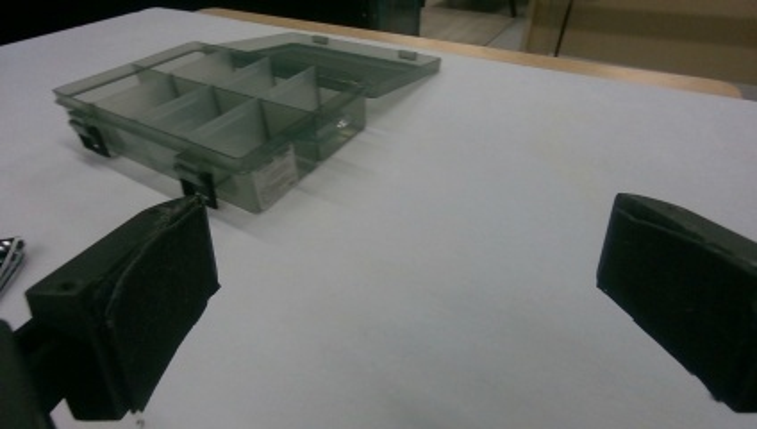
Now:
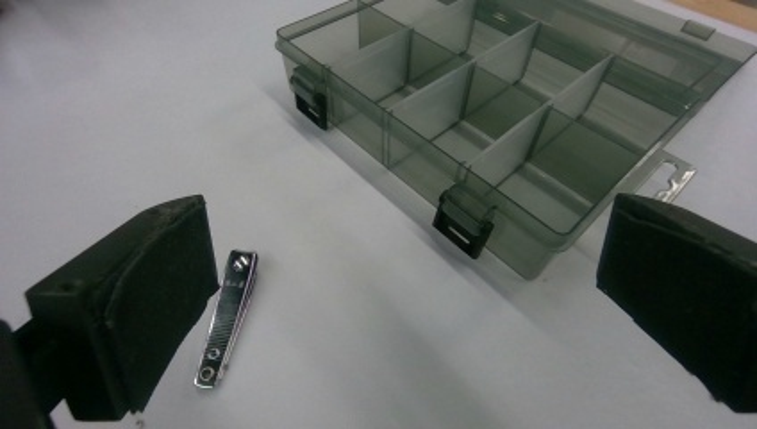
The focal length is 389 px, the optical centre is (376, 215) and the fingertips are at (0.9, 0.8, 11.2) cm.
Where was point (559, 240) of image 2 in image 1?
[240, 163]
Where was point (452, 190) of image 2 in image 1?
[179, 158]
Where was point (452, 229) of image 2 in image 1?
[198, 193]
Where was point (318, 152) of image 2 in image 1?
[101, 173]
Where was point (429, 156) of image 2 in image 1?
[161, 141]
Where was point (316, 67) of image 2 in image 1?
[86, 107]
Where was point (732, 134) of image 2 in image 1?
[423, 108]
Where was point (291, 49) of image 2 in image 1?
[67, 99]
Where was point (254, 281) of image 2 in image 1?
[20, 261]
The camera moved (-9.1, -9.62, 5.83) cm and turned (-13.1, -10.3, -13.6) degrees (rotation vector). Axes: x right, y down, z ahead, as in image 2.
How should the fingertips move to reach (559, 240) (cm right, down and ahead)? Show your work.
Match in image 1: (240, 163)
Lens distortion: small
Without the rotation = (240, 163) rotated by (13.1, 10.3, 13.6) degrees = (335, 49)
Shift in x = 335 - 559 = -224 px
Pixels from centre = 335 - 376 = -41 px
Depth = (focal length * move right - pixels from centre * move ahead) / shift = (389 * (-9.1) - (-41) * 5.83) / (-224) = (-3539.9 - (-239.03)) / (-224) = -3300.87 / (-224) = 14.7 cm
Right of the camera = (x - centre x) * depth / focal length = (559 - 376) * 14.7 / 389 = 6.9 cm
Down from the camera = (y - centre y) * depth / focal length = (240 - 215) * 14.7 / 389 = 0.9 cm
Offset = (right, down, depth) - fingertips = (6.9, 0.9, 14.7) - (0.9, 0.8, 11.2) = (6.0, 0.1, 3.5) cm
Between the fingers? no
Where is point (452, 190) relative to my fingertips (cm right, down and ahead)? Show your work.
Match in image 1: (179, 158)
Lens distortion: small
Without the rotation = (179, 158) rotated by (13.1, 10.3, 13.6) degrees = (278, 32)
Shift in x = 278 - 452 = -174 px
Pixels from centre = 278 - 376 = -98 px
Depth = (focal length * move right - pixels from centre * move ahead) / shift = (389 * (-9.1) - (-98) * 5.83) / (-174) = (-3539.9 - (-571.34)) / (-174) = -2968.56 / (-174) = 17.1 cm
Right of the camera = (x - centre x) * depth / focal length = (452 - 376) * 17.1 / 389 = 3.3 cm
Down from the camera = (y - centre y) * depth / focal length = (190 - 215) * 17.1 / 389 = -1.1 cm
Offset = (right, down, depth) - fingertips = (3.3, -1.1, 17.1) - (0.9, 0.8, 11.2) = (2.4, -1.9, 5.9) cm
Between the fingers? no
